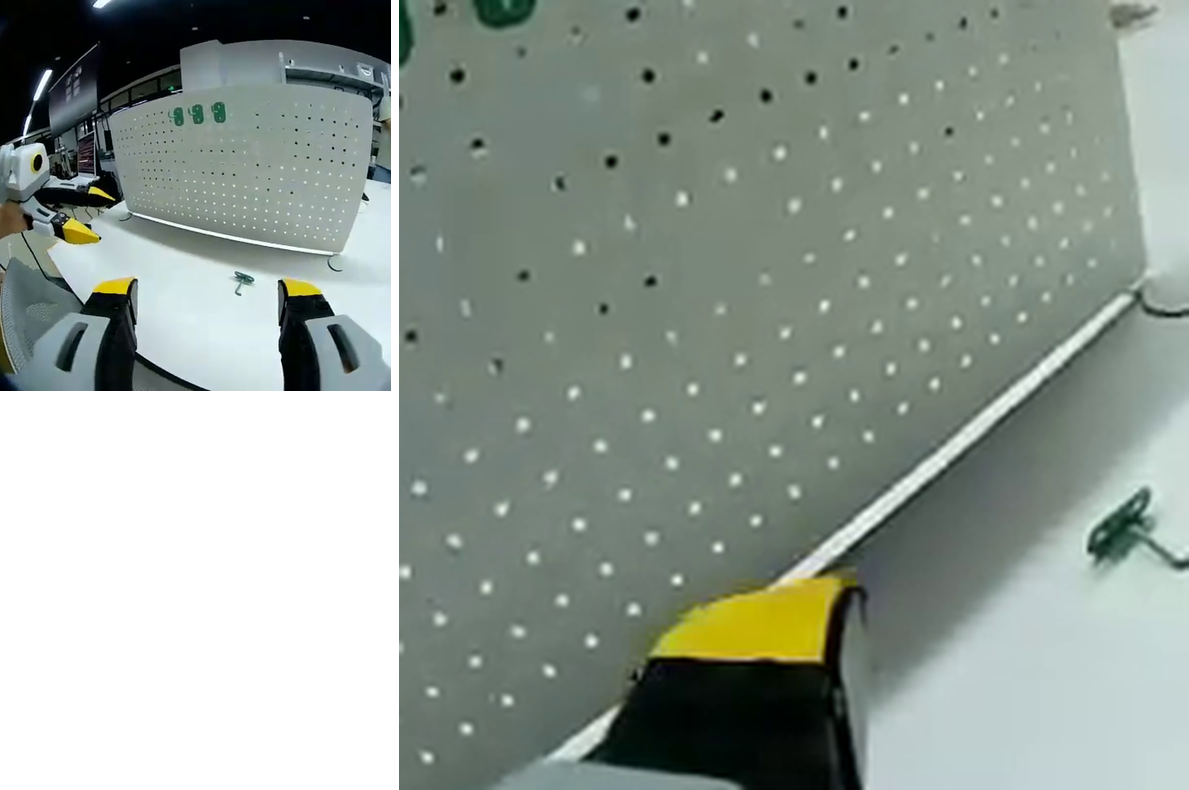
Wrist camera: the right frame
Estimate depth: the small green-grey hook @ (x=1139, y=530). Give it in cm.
36.2 cm

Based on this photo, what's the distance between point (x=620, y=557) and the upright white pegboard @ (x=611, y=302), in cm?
11.2 cm

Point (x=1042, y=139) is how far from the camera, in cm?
45.3 cm

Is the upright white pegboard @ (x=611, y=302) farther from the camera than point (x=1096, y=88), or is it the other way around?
point (x=1096, y=88)

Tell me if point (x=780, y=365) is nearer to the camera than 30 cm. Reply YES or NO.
NO

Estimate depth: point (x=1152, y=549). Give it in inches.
14.1 in

